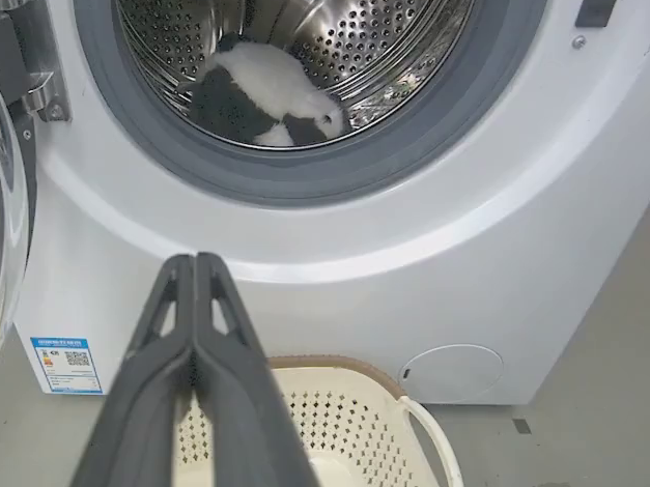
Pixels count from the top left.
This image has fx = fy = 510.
1. What's the 3D distance the point at x=506, y=210 to the point at x=55, y=277?
(a) 15.3 cm (b) 43.1 cm (c) 25.7 cm (d) 72.3 cm
b
2. What's the length of the vector from the point at x=69, y=438 to the point at x=116, y=189?
(a) 14.1 cm (b) 8.9 cm (c) 35.6 cm (d) 22.4 cm
c
3. Answer this for the image: the point at x=212, y=148 closer to the camera than the point at x=603, y=5?
(a) No (b) Yes
a
4. Depth of the point at x=116, y=189 from the viewer?
(a) 10.9 cm (b) 21.9 cm (c) 43.9 cm (d) 5.4 cm
c
5. Please give distance of the point at x=212, y=148 from the point at x=26, y=441.
(a) 70.9 cm (b) 112.3 cm (c) 44.8 cm (d) 28.3 cm
c
